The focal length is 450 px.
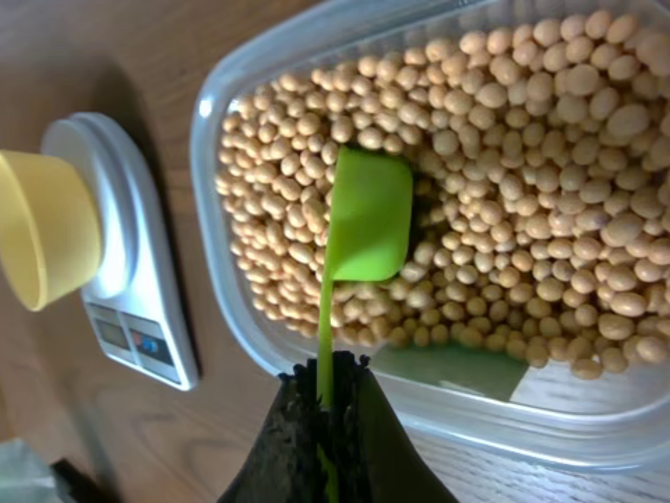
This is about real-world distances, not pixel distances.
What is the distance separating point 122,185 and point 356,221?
23.4 cm

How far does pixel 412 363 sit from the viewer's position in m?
0.147

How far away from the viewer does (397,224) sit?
0.453 ft

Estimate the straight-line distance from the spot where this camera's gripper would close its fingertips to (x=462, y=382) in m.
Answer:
0.056

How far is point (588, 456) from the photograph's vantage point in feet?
0.328

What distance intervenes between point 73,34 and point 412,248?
36.6 cm

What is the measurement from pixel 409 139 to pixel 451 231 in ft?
0.105

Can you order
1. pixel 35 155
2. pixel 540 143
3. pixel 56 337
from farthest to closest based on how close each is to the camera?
pixel 56 337 > pixel 35 155 > pixel 540 143

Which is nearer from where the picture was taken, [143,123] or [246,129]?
[246,129]

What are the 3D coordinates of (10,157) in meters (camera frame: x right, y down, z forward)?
(-0.216, -0.063, 0.289)

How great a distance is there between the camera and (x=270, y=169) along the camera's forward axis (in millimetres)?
161

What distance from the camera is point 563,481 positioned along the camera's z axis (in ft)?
0.611

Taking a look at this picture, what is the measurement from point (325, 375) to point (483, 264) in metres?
0.074

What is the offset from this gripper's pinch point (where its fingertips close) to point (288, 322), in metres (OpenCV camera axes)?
(-0.014, -0.007, 0.081)

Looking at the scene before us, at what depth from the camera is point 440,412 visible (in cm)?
12.8

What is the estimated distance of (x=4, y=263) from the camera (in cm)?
35.4

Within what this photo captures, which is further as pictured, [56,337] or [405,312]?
[56,337]

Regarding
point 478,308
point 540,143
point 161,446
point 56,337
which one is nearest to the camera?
point 540,143

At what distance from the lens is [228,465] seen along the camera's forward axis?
0.362m

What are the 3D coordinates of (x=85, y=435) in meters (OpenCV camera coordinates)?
(-0.342, 0.252, 0.603)

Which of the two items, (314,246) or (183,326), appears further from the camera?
(183,326)

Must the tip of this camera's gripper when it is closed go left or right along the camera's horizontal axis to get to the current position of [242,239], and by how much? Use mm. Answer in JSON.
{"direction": "left", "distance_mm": 32}

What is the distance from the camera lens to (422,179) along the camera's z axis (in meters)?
0.143

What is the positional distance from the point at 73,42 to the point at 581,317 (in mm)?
419

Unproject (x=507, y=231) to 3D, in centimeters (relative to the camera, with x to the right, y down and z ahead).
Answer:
(5.1, -0.6, 13.5)

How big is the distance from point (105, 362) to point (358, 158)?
0.464 meters

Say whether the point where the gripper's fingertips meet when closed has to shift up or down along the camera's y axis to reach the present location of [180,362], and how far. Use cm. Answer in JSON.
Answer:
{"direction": "down", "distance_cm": 5.0}
